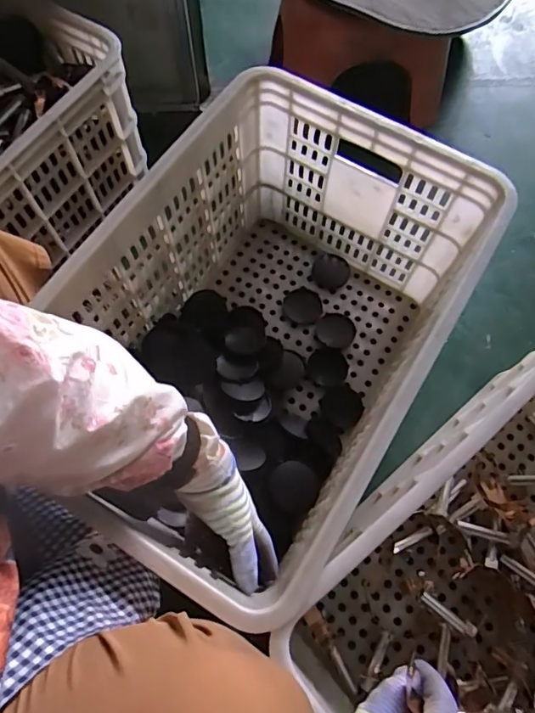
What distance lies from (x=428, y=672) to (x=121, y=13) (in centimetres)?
94.3

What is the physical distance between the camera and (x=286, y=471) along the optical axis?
613 mm

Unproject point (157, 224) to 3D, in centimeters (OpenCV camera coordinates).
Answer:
(-13.0, -15.6, 57.3)

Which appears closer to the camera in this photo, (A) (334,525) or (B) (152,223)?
(A) (334,525)

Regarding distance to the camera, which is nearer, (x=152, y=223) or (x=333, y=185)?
(x=152, y=223)

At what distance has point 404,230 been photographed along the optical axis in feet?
2.191

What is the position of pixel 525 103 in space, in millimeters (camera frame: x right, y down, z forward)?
(506, -497, 950)

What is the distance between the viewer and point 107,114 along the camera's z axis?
64.4 cm

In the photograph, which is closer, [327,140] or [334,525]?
[334,525]

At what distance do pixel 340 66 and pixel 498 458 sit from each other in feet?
2.233

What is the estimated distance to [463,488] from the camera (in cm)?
66.7

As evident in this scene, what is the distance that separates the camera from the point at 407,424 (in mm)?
709

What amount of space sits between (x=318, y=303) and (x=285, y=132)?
252 millimetres

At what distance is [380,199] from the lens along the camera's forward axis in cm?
64.9

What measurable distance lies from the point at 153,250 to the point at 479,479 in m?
0.538

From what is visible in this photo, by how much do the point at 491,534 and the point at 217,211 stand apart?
568mm

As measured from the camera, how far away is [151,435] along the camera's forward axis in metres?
0.367

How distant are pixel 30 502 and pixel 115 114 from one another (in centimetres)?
50.3

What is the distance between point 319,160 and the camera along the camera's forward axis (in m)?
0.654

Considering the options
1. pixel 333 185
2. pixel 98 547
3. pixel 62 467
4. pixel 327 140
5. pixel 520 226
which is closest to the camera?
pixel 62 467

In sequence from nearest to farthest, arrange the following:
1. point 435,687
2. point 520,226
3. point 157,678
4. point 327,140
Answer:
point 157,678 < point 435,687 < point 327,140 < point 520,226

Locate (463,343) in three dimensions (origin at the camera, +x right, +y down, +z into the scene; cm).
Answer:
(30.6, -2.1, 75.7)

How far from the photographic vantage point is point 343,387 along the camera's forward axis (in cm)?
71.6
